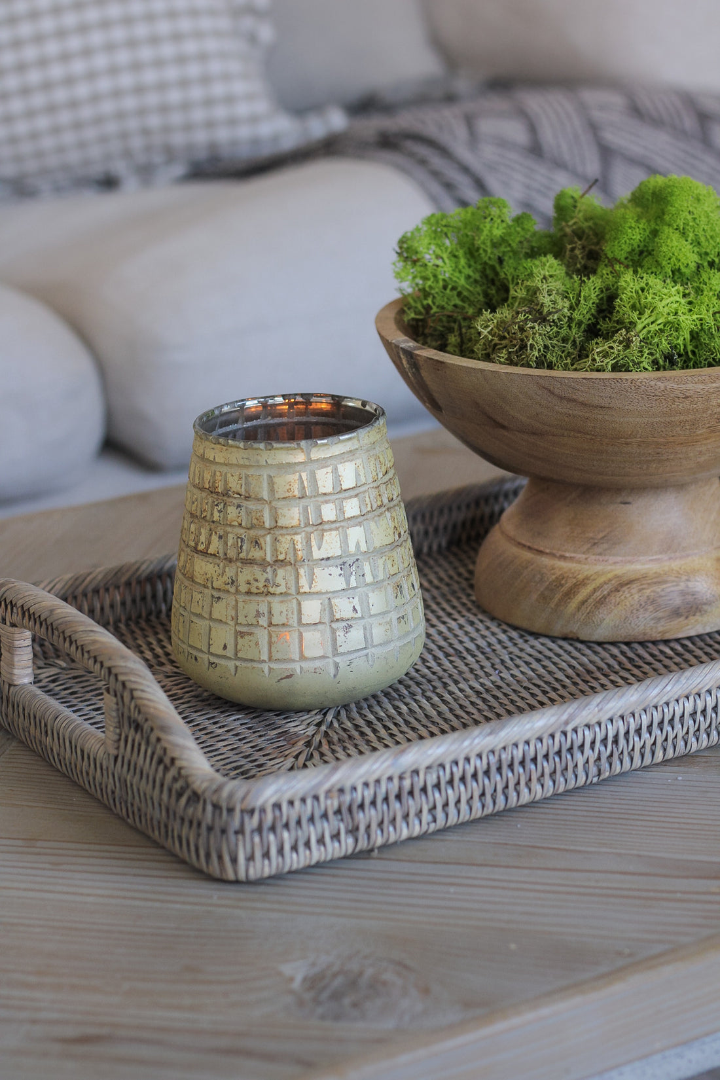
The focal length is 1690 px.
1. Depth to the mercury glass rim at (283, 398), please. Round it.
31 in
2. From this vantage point, how far off is the antique gold glass votive? Round it.
29 in
3. Checking: how far is the surface at (573, 338) from my camera right now? Round it.
31 in
